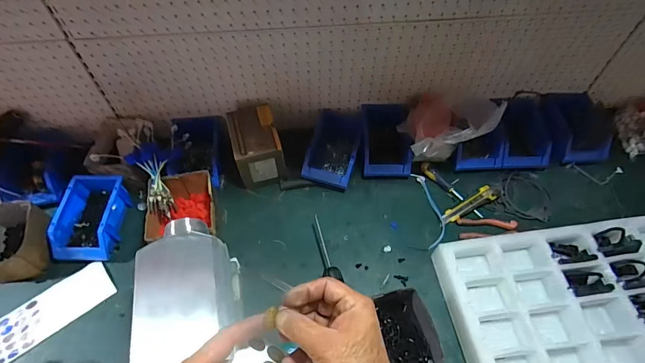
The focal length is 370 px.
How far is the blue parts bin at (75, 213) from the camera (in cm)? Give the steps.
Opposite edges: (89, 175), (89, 261)
True span ≈ 19.0 cm
Span in the image = 261 - 175 = 86 px
Depth = focal length · true span / span in the image = 370 · 19.0 / 86 = 81.7 cm
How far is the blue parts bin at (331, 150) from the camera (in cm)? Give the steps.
Opposite edges: (343, 111), (322, 184)
True span ≈ 19.3 cm
Span in the image = √((343 - 322)² + (184 - 111)²) = 76 px
Depth = focal length · true span / span in the image = 370 · 19.3 / 76 = 94.0 cm
